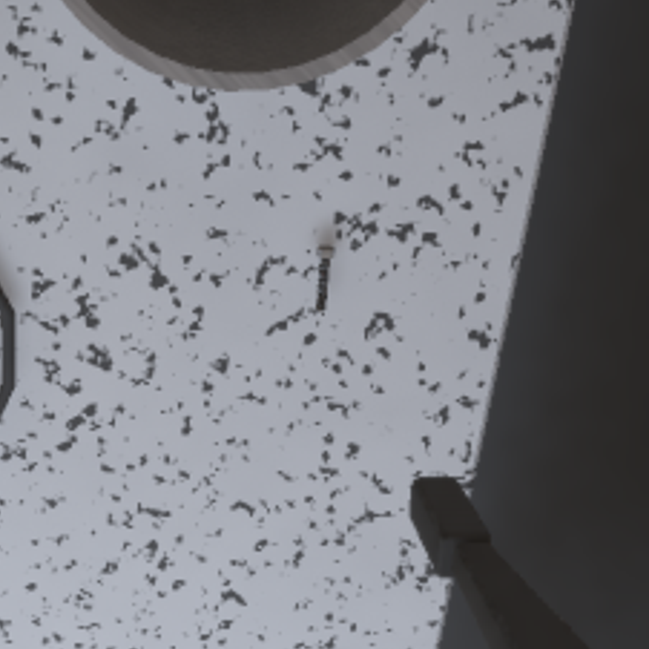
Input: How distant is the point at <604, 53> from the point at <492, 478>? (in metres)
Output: approx 0.426 m
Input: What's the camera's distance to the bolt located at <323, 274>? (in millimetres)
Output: Maybe 266 mm.
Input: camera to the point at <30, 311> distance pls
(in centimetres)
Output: 25.8 cm from the camera.
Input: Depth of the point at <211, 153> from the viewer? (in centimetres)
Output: 25.1 cm, roughly.
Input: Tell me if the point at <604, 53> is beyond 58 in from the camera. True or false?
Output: false
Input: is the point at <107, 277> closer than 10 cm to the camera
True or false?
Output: false
